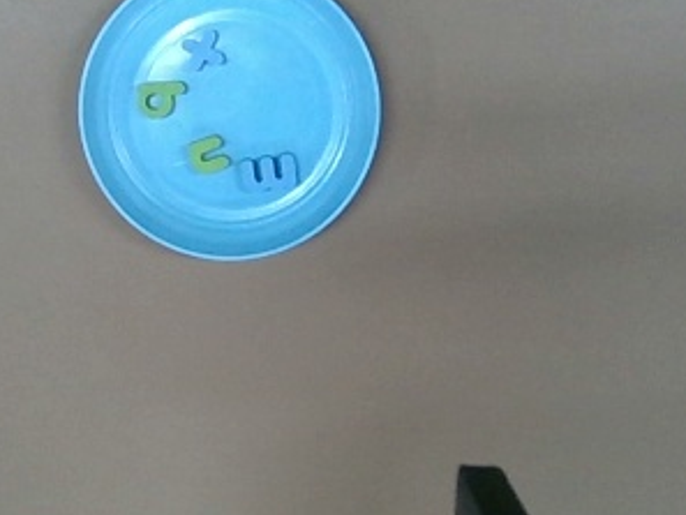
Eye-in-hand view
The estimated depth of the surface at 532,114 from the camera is 627 millimeters.
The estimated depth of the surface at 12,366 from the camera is 635 millimeters.
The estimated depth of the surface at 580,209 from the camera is 647 millimeters.
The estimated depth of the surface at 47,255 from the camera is 617 millimeters.
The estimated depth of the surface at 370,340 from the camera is 657 millimeters.
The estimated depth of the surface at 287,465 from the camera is 675 millimeters.
